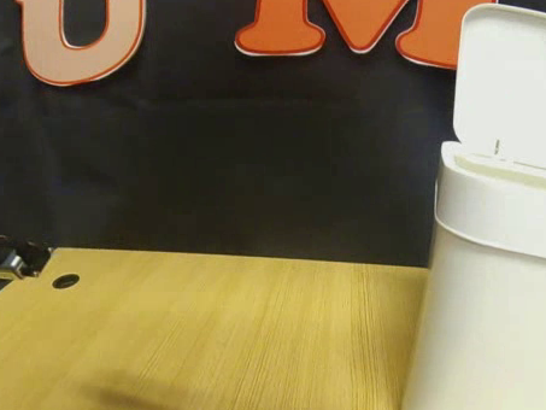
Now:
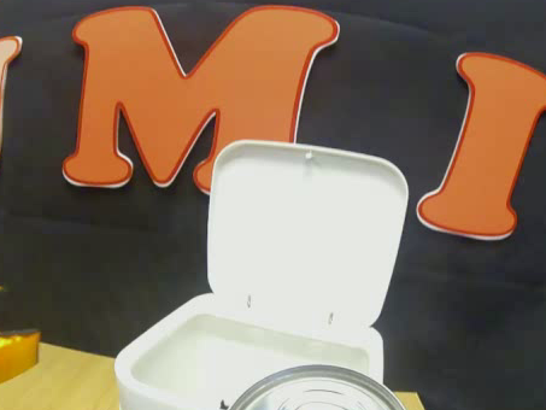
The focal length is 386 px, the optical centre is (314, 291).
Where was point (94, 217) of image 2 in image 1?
[268, 92]
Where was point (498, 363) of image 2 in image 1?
out of view
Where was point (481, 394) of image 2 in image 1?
out of view
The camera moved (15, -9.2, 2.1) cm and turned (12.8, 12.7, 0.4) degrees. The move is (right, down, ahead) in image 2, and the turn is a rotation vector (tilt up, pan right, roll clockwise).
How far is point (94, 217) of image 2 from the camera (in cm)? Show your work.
Match in image 1: (268, 92)
Lens distortion: too large to triangulate
Depth ≈ 48.2 cm
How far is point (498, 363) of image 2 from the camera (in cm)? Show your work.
Match in image 1: out of view, so can't triangulate
Depth ≈ 62.0 cm
